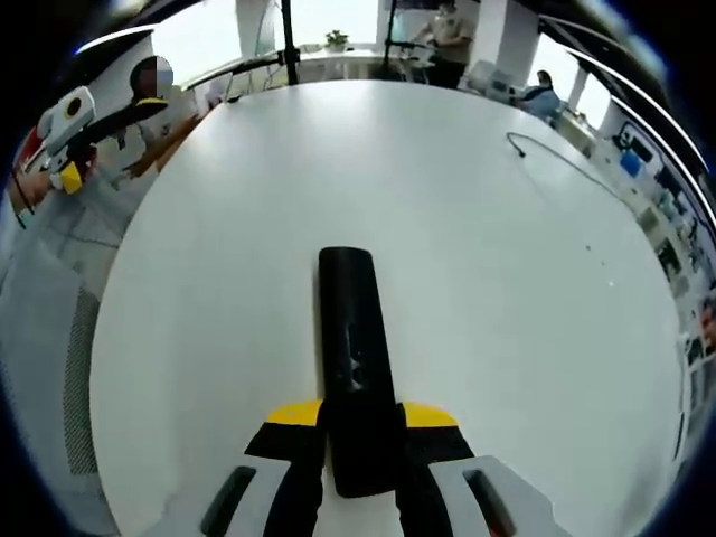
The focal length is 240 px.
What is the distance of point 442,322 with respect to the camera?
0.15 meters

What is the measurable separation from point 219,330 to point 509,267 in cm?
22.9

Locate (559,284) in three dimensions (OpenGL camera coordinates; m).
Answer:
(0.191, 0.003, -0.165)

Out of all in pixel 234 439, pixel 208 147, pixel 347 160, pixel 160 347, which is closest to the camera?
pixel 234 439

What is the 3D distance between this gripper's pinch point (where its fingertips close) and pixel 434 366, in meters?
0.04

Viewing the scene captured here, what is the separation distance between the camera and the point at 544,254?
181 millimetres

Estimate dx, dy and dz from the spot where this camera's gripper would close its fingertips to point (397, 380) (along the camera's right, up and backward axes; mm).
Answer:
(12, 1, -2)

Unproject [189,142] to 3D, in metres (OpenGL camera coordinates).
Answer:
(-0.325, 0.281, -0.305)

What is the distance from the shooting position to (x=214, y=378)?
0.407 ft

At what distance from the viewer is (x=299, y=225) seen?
0.18 m

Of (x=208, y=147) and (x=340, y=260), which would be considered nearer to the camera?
(x=340, y=260)

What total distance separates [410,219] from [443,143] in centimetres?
18.3

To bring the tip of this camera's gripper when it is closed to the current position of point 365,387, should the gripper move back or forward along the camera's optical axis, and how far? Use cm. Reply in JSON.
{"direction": "back", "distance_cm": 2.0}

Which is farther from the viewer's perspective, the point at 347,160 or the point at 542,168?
the point at 542,168

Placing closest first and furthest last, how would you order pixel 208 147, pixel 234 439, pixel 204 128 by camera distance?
pixel 234 439, pixel 208 147, pixel 204 128

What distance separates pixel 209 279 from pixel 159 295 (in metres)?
0.06

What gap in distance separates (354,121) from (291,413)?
0.38 metres

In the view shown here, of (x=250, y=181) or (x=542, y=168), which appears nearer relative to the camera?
(x=250, y=181)

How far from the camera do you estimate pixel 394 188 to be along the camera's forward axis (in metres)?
0.21

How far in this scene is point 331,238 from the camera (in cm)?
17.9

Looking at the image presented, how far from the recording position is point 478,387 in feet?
0.41

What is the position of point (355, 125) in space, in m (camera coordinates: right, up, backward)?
(-0.005, 0.239, -0.290)

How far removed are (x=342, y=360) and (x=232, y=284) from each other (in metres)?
0.10

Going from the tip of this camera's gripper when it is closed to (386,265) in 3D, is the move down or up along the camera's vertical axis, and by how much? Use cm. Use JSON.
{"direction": "up", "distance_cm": 7.1}

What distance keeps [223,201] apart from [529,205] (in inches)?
13.63

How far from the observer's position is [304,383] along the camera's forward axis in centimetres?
12.7

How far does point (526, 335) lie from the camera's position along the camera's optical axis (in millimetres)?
142
